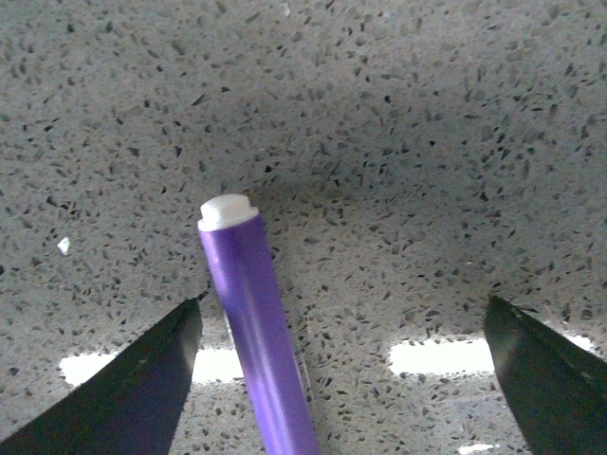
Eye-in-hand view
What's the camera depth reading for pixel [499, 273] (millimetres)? 101 mm
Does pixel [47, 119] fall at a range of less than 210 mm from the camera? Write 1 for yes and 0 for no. 1
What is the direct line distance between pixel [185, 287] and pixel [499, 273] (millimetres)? 86 mm
